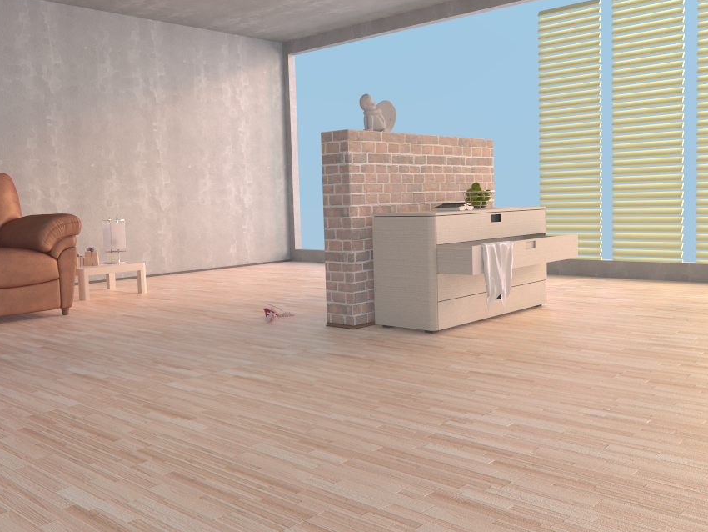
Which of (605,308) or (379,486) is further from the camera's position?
(605,308)

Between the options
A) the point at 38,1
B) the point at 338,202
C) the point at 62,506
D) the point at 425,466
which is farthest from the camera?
the point at 38,1

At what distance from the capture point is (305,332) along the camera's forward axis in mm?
3904

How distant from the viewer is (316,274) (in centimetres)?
689

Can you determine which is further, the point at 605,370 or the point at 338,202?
the point at 338,202

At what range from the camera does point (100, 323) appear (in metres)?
4.38

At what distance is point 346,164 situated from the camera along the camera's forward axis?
388 cm

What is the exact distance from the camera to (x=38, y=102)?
20.7 ft

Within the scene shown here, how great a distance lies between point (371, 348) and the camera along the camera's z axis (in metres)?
3.44

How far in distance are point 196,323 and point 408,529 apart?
2947 mm

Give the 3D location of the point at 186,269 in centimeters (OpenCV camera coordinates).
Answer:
(-170, 4, 748)

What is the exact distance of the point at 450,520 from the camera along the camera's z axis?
1.59m

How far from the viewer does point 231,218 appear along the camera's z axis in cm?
788

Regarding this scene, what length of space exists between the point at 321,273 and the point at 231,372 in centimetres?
394

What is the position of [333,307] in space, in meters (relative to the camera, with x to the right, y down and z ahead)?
(-0.11, 0.23, 4.04)

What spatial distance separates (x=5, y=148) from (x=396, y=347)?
4315 mm

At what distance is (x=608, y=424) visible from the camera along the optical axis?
2219 millimetres

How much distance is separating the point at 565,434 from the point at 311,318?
7.79 feet

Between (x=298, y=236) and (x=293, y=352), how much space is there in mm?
5160

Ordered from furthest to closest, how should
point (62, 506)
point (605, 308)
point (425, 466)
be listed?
point (605, 308)
point (425, 466)
point (62, 506)

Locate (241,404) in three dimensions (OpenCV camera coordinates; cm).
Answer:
(-39, 48, 254)

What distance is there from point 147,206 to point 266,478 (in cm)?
567

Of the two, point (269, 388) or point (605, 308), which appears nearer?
point (269, 388)
